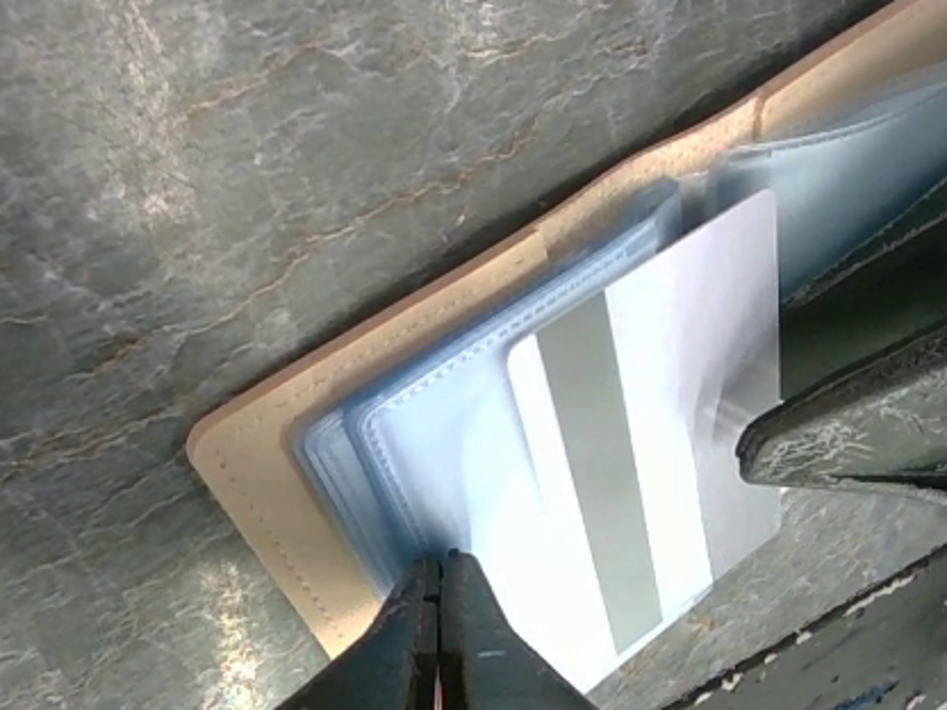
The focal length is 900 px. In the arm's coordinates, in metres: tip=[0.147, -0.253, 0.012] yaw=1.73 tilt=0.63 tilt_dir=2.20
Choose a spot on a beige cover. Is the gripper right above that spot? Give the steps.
Beige cover: at (941, 21)
Going straight down, the gripper lands at: (413, 554)
Offset right in the image ~ 0.102 m
Offset up in the image ~ 0.078 m
Image right, in the arm's axes = (cos(yaw), sin(yaw)) = (cos(1.73), sin(1.73)) = (-0.159, 0.987)
Image up, in the arm's axes = (-sin(yaw), cos(yaw)) = (-0.987, -0.159)
Move = offset right * image right + offset up * image up = 0.102 * (-0.159, 0.987) + 0.078 * (-0.987, -0.159) = (-0.093, 0.088) m
Target = tip + move = (0.147, -0.253) + (-0.093, 0.088) = (0.054, -0.165) m
Length of the move = sqrt((-0.093)**2 + 0.088**2) = 0.128 m
Lined up (within 0.02 m)? 0.128 >= 0.02, so no
